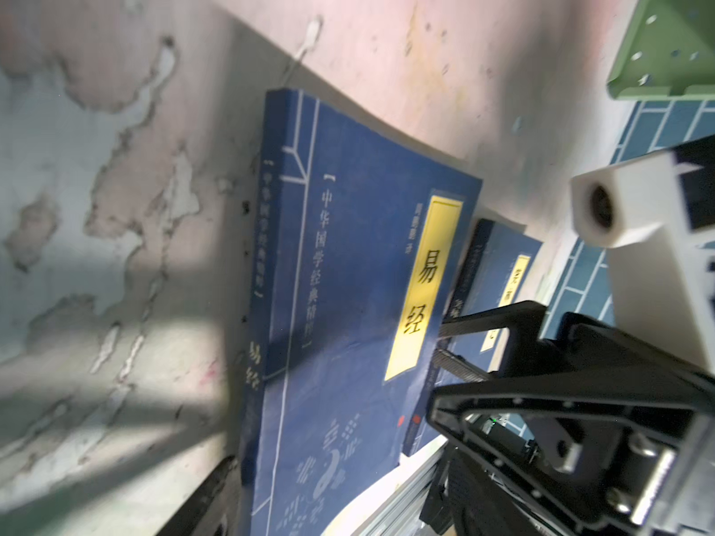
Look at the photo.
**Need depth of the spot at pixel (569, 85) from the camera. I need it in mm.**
269 millimetres

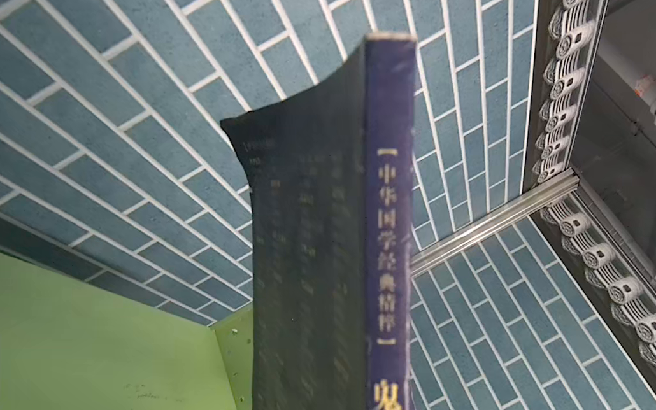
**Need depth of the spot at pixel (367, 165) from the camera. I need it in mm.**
85 millimetres

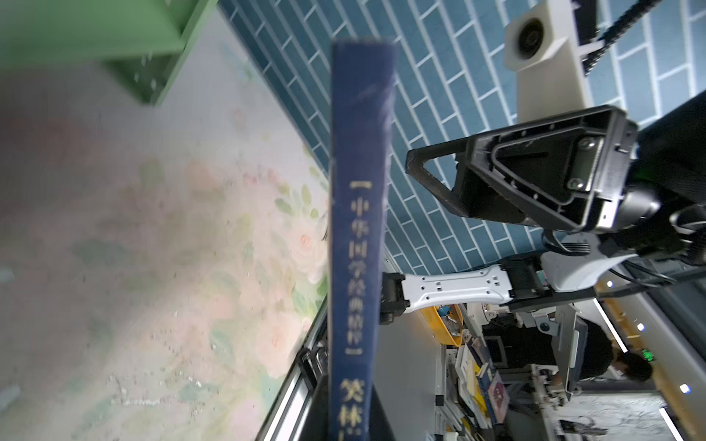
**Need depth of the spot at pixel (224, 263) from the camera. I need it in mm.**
368 millimetres

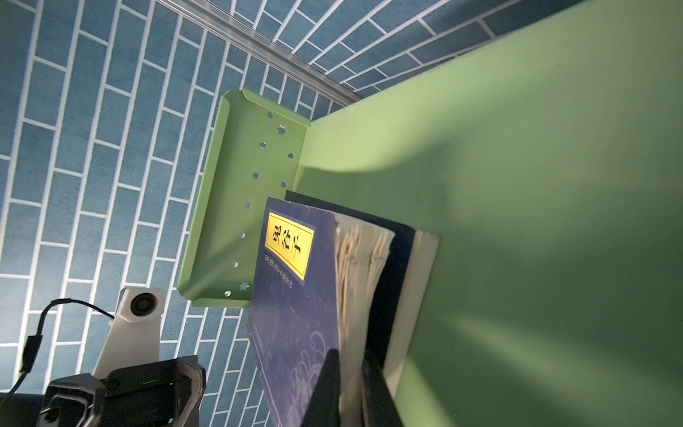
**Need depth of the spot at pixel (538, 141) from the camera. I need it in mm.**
76 millimetres

